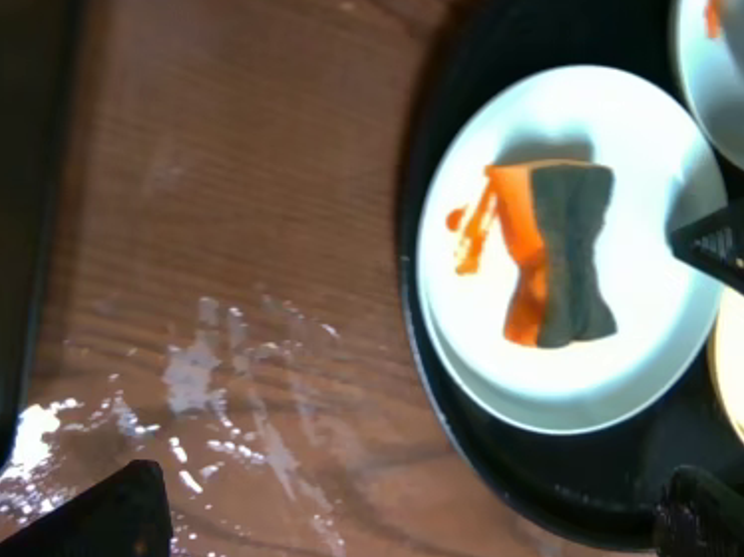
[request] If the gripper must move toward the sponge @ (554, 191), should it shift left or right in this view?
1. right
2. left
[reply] 1
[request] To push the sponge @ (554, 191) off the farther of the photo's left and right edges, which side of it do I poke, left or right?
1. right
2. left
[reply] 1
